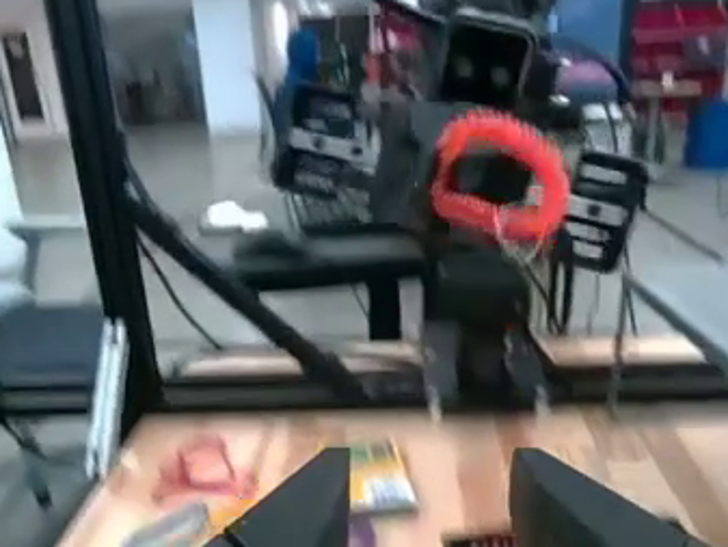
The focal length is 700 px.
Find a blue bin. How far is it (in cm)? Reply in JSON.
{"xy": [720, 122], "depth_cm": 500.8}
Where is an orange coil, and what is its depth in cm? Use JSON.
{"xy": [480, 126], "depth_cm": 30.3}
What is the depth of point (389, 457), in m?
0.632
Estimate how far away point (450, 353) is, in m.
0.725
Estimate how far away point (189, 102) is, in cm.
501.1
